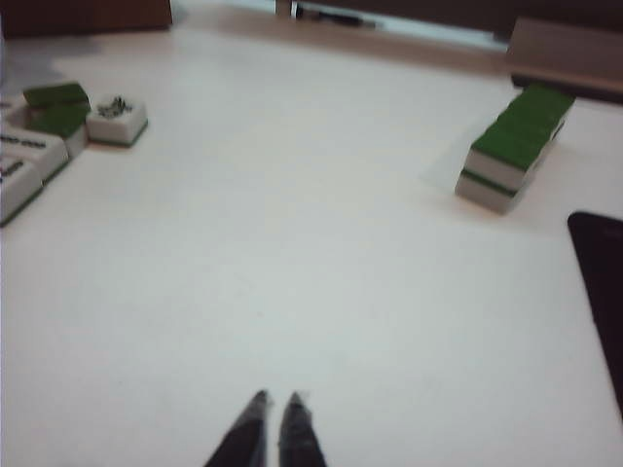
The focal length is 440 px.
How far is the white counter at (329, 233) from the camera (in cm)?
30.0
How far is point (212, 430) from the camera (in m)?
0.198
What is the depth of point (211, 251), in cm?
28.0
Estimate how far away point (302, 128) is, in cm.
41.2
